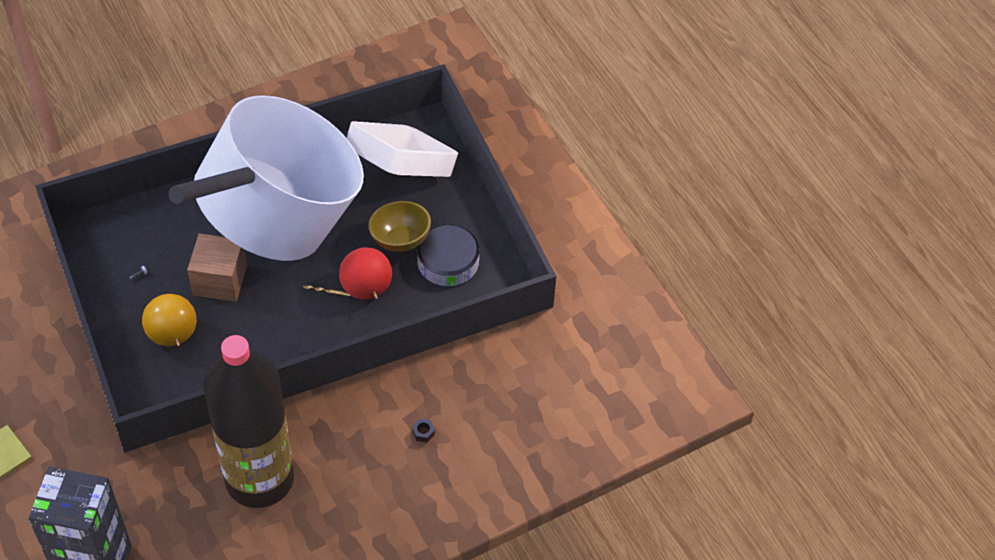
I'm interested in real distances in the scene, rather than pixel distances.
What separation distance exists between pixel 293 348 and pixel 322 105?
0.369m

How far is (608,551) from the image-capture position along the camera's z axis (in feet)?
9.223

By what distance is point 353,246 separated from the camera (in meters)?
2.352

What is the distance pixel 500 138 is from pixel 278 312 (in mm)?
432

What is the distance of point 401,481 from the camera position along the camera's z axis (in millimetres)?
2152

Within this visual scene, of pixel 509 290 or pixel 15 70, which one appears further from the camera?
pixel 15 70

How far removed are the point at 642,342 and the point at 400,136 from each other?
1.538 ft

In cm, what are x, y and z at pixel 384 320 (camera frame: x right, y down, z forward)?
(-15.2, 5.5, 228.4)

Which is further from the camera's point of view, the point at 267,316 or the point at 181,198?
the point at 267,316

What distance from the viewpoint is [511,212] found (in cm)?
233.2

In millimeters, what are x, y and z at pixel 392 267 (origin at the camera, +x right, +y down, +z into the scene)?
(-145, -18, 2333)

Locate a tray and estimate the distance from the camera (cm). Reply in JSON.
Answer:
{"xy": [403, 138], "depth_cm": 243.9}

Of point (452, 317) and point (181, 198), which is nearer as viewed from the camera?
point (181, 198)

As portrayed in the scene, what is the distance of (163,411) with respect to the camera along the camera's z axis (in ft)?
6.964

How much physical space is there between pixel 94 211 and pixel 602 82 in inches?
51.62

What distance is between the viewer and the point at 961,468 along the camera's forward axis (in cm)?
291.7

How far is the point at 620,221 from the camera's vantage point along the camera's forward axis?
3195mm

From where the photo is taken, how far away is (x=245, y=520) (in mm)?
2114
